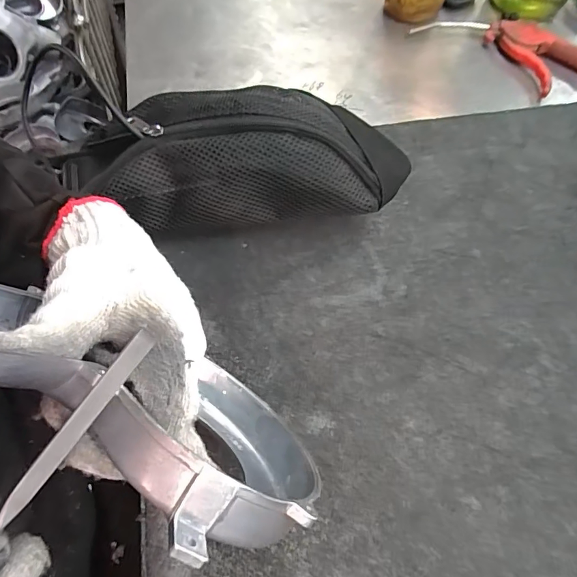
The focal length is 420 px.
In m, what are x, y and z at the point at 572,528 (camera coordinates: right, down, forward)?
(0.170, 0.148, 0.301)

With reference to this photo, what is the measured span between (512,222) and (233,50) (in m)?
0.361

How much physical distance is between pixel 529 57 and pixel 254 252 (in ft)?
1.327

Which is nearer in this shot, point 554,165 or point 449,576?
point 449,576

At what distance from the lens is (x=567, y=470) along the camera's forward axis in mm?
318

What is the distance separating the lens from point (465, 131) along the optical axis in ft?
1.526

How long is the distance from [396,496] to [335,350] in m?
0.102

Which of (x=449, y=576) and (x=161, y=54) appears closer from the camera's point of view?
(x=449, y=576)

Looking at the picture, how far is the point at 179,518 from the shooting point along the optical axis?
164 mm

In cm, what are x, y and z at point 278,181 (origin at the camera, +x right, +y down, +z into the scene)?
(-1.2, -8.5, 33.1)

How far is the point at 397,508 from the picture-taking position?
0.954ft

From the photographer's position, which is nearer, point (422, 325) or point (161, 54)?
point (422, 325)

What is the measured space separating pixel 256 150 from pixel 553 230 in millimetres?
276

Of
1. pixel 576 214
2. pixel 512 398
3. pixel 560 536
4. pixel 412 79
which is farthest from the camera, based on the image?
pixel 412 79

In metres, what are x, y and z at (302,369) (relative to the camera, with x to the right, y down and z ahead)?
(0.006, 0.060, 0.325)

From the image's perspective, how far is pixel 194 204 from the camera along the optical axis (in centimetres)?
34.1

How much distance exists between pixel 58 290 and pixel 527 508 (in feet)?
1.028

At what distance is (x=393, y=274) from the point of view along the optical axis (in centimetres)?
37.4

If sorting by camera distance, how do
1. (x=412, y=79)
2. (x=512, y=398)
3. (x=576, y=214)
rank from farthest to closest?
1. (x=412, y=79)
2. (x=576, y=214)
3. (x=512, y=398)

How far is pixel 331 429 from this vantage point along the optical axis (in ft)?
1.011

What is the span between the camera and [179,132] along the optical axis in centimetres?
31.5

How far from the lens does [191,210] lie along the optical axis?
345mm

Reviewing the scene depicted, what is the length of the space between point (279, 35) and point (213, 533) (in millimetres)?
546
